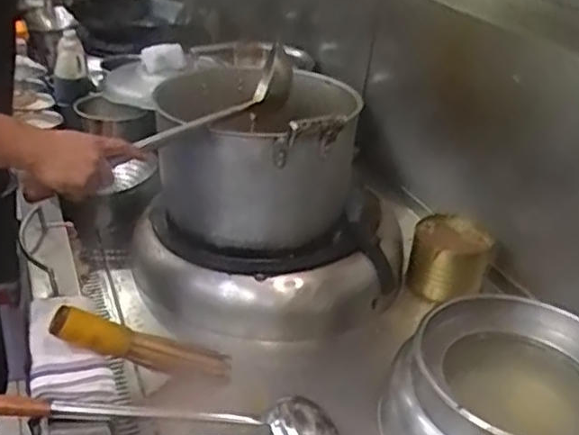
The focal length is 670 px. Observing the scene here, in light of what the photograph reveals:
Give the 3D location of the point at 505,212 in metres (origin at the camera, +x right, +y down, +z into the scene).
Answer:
(0.446, -0.011, 1.396)

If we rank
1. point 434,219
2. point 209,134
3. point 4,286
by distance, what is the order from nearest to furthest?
point 209,134
point 434,219
point 4,286

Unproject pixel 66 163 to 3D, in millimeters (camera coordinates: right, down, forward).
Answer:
(-299, -72, 888)

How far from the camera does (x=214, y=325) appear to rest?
1202 millimetres

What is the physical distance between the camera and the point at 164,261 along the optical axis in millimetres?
1259

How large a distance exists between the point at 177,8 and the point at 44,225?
5.002 feet

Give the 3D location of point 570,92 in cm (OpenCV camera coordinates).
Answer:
(49.5, -22.0, 120.0)

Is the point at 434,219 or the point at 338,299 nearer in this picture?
the point at 338,299

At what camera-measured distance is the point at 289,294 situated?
118.3 cm

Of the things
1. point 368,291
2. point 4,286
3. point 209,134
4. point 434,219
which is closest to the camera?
point 209,134

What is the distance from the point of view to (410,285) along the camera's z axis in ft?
4.311

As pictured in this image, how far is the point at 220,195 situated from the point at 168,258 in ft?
0.532

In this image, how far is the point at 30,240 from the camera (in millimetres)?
1196

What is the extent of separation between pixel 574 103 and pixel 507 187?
24.1cm

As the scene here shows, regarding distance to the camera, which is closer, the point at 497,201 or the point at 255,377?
the point at 255,377

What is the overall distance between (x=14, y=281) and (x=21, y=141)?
3.528 feet

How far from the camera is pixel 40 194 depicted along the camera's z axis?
887 mm

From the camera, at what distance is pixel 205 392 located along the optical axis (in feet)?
3.509

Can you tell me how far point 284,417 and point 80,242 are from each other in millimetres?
695

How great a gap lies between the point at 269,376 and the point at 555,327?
1.643 feet

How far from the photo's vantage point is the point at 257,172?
1138mm

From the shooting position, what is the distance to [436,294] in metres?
1.308

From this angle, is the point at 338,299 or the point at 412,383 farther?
the point at 338,299
